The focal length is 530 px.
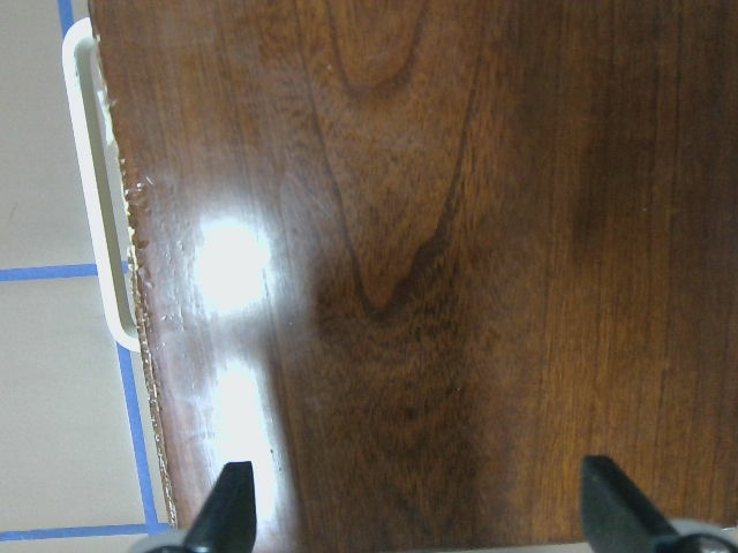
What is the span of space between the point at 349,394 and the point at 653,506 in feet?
0.445

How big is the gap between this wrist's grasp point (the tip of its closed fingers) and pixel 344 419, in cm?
7.9

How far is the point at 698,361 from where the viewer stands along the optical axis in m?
0.232

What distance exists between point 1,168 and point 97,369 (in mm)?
177

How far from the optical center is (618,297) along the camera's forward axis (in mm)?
225

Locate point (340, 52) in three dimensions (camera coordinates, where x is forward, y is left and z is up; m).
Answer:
(0.206, 0.012, 0.087)

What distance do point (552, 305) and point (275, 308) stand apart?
117 millimetres

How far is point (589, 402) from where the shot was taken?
0.235 meters

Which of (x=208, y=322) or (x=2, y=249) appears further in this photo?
(x=2, y=249)

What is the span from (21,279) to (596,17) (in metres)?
0.450

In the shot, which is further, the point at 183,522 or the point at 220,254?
the point at 183,522

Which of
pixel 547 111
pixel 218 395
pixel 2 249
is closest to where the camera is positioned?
pixel 547 111

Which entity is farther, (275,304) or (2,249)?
(2,249)

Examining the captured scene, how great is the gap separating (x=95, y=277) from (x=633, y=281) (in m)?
0.397

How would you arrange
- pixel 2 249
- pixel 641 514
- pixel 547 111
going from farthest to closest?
pixel 2 249
pixel 547 111
pixel 641 514

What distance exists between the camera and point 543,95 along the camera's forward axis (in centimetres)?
20.9

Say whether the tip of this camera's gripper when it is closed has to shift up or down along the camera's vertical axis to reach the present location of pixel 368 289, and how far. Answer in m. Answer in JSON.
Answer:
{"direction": "up", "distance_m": 0.053}

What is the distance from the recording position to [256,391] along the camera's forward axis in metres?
0.231

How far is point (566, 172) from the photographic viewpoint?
0.215 meters

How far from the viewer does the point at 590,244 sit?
22.1 centimetres

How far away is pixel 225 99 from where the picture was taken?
0.683 ft

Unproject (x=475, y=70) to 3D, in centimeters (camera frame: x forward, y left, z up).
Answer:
(20.7, -4.0, 8.1)

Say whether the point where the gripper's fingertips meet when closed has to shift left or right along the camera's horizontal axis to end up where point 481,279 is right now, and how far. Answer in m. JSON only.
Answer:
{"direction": "right", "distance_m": 0.033}

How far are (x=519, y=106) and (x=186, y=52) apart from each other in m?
0.130

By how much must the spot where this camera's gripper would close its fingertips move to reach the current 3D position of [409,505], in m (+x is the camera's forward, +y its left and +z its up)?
(0.084, -0.005, -0.046)

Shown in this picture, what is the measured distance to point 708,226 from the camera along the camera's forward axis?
0.220 meters

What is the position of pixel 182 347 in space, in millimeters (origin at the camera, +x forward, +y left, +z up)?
(227, 80, -29)
